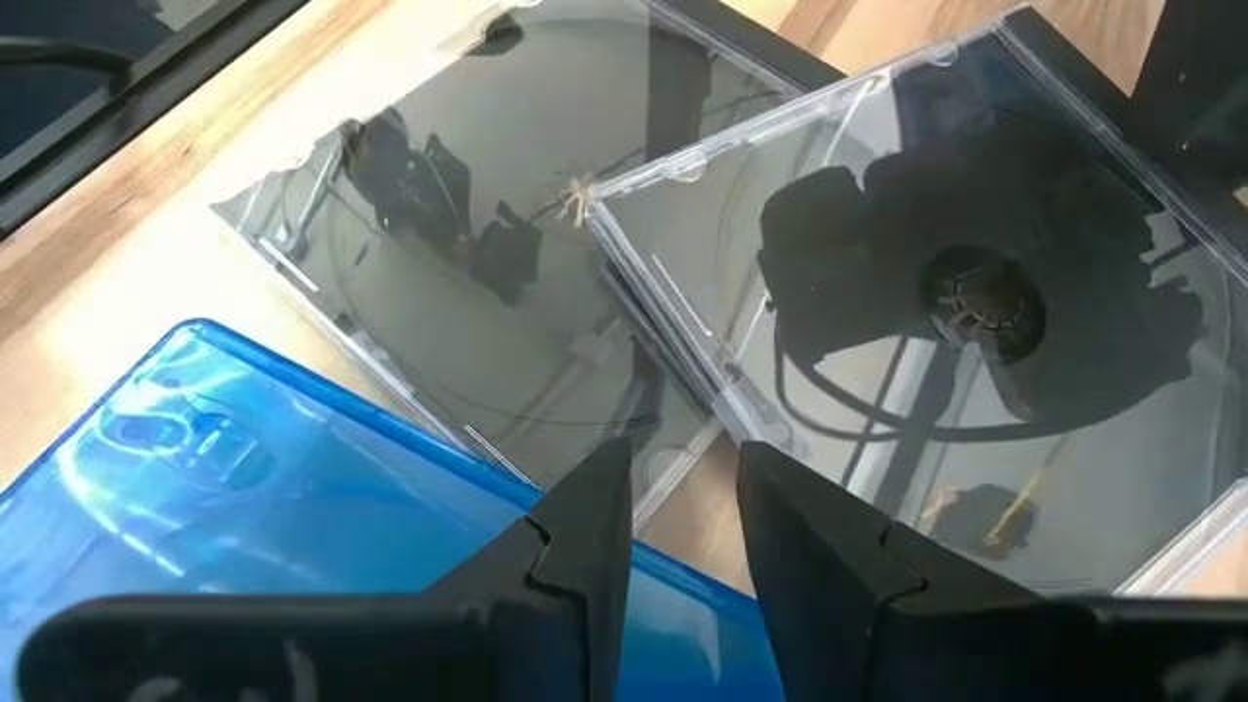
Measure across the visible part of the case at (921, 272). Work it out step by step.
Actual size: about 12.2 cm
Edges: (772, 111), (1169, 538)
Size in pixels = sqrt((1169 - 772)^2 + (538 - 111)^2) = 583 px
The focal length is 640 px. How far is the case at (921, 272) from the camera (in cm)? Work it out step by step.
Depth = focal length * actual size / size in pixels = 640 * 12.2 / 583 = 13.4 cm
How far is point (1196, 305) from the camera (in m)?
0.142
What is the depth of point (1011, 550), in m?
0.119
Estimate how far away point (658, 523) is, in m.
0.121
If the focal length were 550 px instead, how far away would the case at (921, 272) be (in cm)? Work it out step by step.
Depth = focal length * actual size / size in pixels = 550 * 12.2 / 583 = 11.5 cm
